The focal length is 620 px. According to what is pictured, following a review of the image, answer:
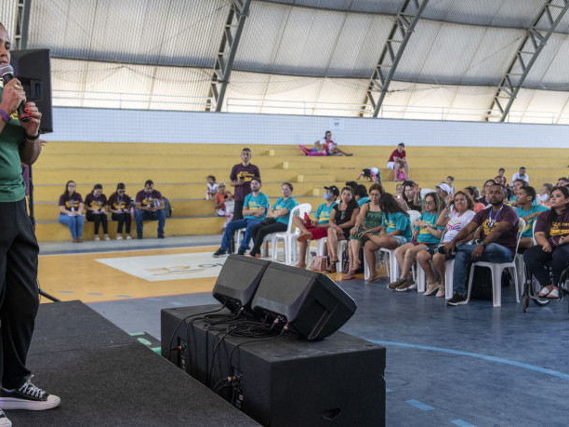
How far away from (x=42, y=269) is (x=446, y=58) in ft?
40.4

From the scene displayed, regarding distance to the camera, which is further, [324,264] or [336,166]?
[336,166]

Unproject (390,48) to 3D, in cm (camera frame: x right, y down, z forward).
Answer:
(260, -406, 1535)

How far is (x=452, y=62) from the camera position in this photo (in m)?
16.2

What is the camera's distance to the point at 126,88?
45.4 ft

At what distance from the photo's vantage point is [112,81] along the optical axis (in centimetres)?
1367

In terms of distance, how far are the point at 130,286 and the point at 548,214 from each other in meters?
3.78

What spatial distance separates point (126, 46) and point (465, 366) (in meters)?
11.8

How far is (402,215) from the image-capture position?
623 cm

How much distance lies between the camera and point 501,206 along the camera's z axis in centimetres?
522

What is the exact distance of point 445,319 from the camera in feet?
14.8

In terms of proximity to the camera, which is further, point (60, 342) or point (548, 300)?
point (548, 300)

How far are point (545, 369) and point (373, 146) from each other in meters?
11.8

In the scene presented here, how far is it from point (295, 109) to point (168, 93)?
3.18 m

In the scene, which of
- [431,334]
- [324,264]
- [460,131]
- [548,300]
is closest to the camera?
[431,334]

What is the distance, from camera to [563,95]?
707 inches

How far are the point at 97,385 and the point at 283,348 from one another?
739 mm

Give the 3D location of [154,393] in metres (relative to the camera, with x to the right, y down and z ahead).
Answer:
(-0.48, 0.67, 2.29)

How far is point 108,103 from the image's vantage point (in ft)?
45.0

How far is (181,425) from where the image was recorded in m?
2.00

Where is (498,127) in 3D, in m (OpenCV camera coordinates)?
(5.66, -2.26, 16.46)

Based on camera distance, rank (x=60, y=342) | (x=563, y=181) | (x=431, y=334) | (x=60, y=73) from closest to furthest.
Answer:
1. (x=60, y=342)
2. (x=431, y=334)
3. (x=563, y=181)
4. (x=60, y=73)

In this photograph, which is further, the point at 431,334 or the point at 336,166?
the point at 336,166
